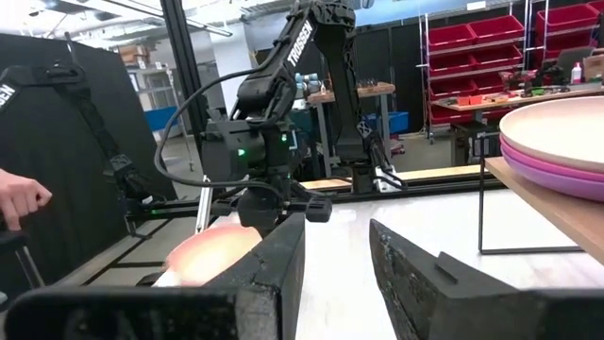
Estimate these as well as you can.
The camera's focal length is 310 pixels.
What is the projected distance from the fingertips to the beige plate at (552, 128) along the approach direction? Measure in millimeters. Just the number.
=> 230
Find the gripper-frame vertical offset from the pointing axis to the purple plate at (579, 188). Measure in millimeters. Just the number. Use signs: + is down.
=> 47
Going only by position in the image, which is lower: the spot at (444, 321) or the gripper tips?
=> the spot at (444, 321)
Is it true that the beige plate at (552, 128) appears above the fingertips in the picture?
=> yes
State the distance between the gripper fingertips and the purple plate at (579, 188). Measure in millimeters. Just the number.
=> 263
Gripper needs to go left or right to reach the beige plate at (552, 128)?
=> right
